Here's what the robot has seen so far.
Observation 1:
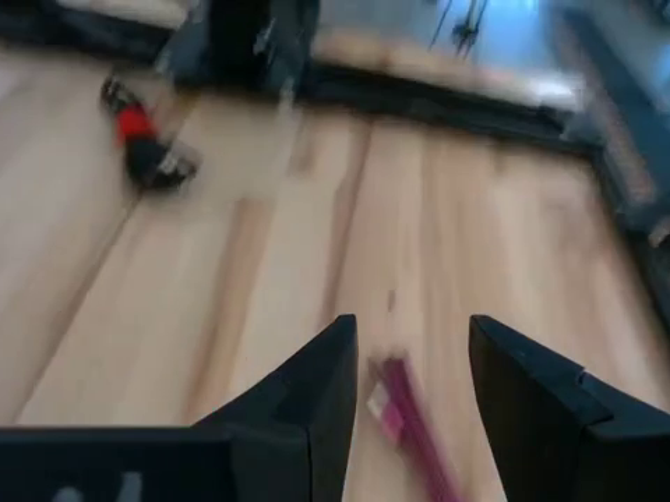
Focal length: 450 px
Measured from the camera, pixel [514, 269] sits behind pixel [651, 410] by 28.0 cm.
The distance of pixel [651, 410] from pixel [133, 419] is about 23.9 cm.
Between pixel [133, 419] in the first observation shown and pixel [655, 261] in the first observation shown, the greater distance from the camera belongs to pixel [655, 261] in the first observation shown.
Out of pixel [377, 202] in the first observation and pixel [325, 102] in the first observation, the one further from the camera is pixel [325, 102] in the first observation.
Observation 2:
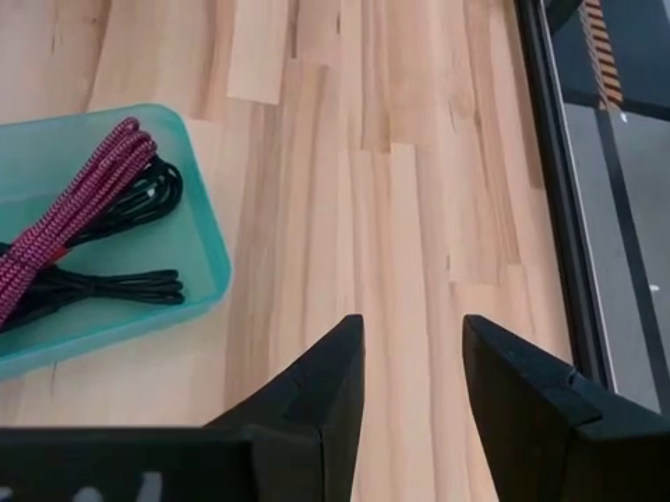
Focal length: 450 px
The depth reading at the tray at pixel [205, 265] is 31.8 cm.
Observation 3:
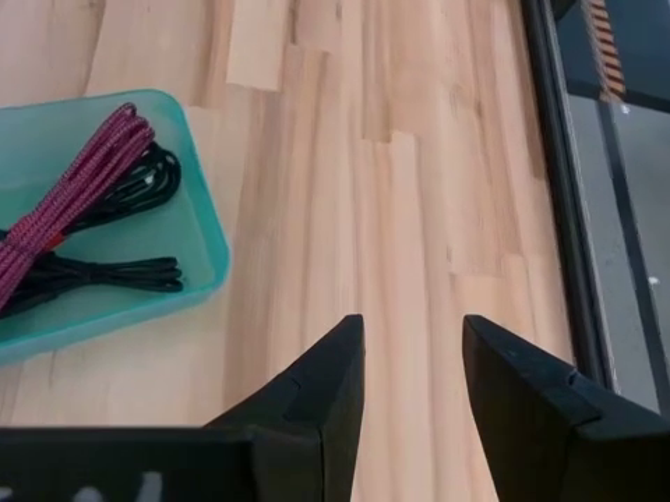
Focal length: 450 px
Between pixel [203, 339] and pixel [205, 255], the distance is 5.6 cm.
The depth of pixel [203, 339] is 30.1 cm.
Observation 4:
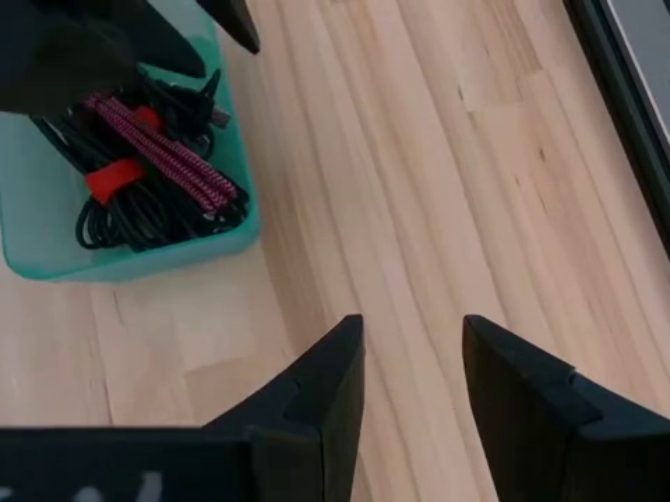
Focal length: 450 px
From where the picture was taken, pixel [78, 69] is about 15.2 cm away.
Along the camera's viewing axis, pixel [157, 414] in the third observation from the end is 28.4 cm out.
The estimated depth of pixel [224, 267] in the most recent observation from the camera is 30.3 cm.
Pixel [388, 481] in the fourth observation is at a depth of 27.4 cm.
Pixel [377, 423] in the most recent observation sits 28.2 cm from the camera.
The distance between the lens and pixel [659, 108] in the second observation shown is 177.2 cm.
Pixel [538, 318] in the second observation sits 36.4 cm from the camera.
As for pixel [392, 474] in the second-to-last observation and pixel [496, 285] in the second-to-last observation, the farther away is pixel [496, 285] in the second-to-last observation.
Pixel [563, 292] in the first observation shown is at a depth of 33.0 cm.
